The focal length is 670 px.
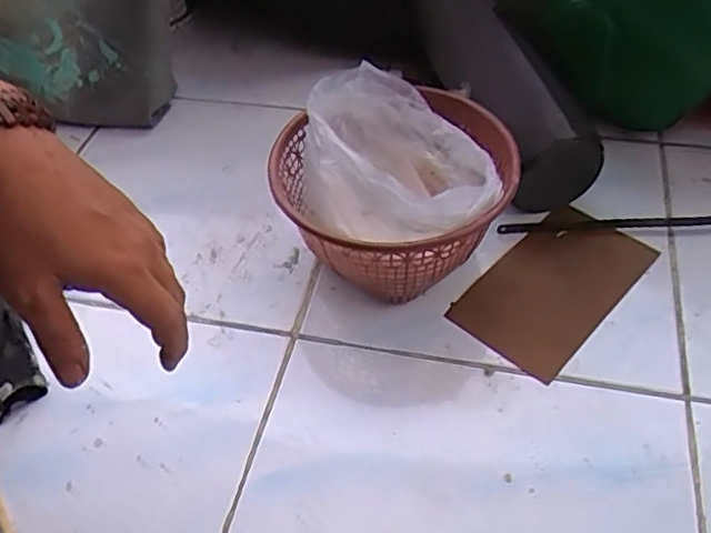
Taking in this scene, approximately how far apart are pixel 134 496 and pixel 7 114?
0.924 feet

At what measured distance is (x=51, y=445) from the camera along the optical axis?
50.0 cm

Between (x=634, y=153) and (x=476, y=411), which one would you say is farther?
(x=634, y=153)

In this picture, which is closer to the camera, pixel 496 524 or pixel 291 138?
pixel 496 524

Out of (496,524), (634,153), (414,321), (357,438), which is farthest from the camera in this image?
(634,153)

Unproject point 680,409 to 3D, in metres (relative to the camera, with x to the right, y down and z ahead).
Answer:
(0.243, 0.107, 0.501)

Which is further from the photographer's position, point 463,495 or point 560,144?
point 560,144

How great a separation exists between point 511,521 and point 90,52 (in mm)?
633

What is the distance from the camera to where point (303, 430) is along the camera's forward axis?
1.635 feet

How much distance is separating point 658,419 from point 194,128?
57.2cm

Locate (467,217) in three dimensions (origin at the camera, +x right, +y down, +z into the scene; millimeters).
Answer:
(82, -36, 494)

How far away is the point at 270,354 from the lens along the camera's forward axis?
1.795 feet

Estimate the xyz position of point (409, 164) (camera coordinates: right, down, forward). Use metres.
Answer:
(0.047, -0.088, 0.581)

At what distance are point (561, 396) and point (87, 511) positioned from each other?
0.35 metres

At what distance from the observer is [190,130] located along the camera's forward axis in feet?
2.55

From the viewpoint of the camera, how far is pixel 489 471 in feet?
1.54

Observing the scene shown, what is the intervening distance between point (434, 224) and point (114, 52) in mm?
447

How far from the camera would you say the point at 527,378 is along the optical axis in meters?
0.52

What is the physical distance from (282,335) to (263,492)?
0.443 feet

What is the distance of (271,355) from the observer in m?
0.55

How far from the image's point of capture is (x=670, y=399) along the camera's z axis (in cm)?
50.7

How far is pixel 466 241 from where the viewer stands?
19.93 inches

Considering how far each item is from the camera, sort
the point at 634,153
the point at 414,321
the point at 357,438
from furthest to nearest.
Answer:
the point at 634,153, the point at 414,321, the point at 357,438
